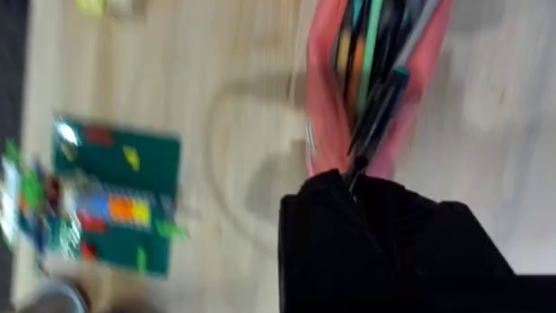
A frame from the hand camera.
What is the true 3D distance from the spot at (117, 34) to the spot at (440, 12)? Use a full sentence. The spot at (117, 34) and the spot at (440, 12) are 330 millimeters apart.
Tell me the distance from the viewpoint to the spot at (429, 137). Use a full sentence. The distance between the lens and the spot at (429, 137) is 342 millimeters.
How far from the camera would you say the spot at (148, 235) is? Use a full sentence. In camera coordinates, the spot at (148, 235) has a depth of 388 millimeters.
